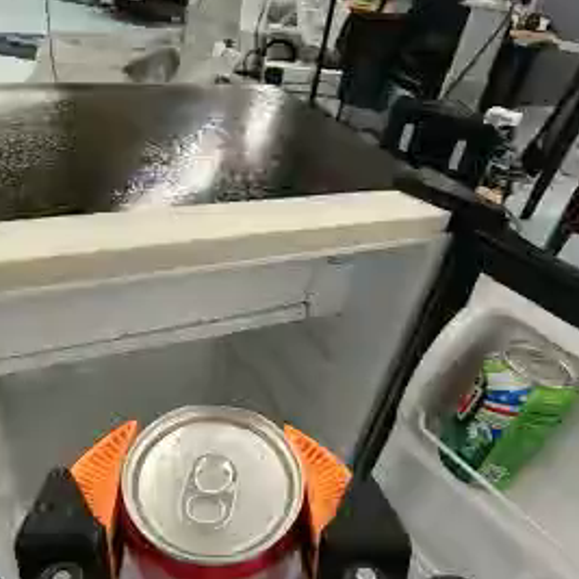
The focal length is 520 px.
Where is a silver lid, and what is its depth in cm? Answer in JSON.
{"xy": [213, 473], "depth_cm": 16.4}
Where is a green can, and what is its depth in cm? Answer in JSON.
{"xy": [523, 395], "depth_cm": 36.5}
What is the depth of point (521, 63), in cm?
249.5
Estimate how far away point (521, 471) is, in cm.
42.7
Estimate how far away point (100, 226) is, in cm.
35.5
